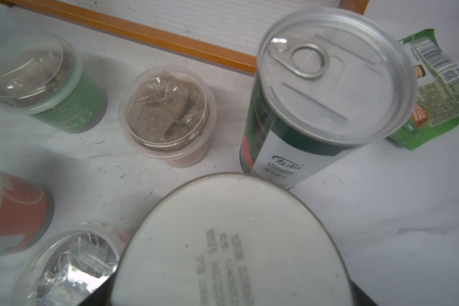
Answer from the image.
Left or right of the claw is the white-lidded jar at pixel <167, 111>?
Left.
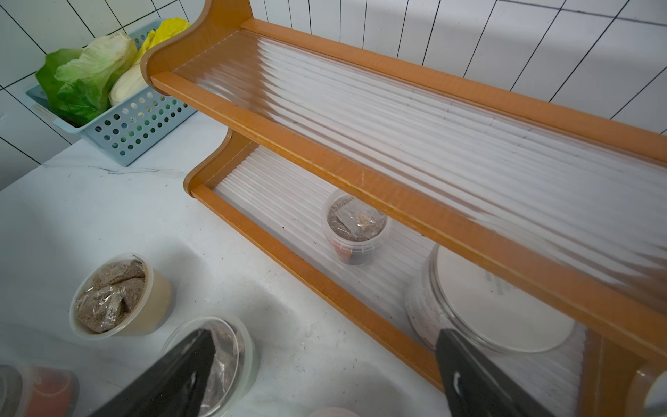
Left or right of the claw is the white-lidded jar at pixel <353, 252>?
Right.
